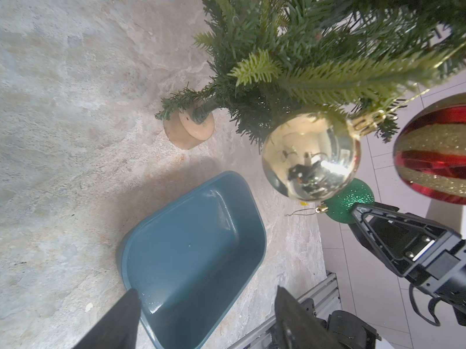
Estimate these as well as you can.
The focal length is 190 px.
> where's the shiny gold ball seen at x=310, y=156 from the tool tip, lateral vertical and depth
(in cm) Tell me briefly.
Should be 5.8 cm right, 5.0 cm up and 4.4 cm forward.
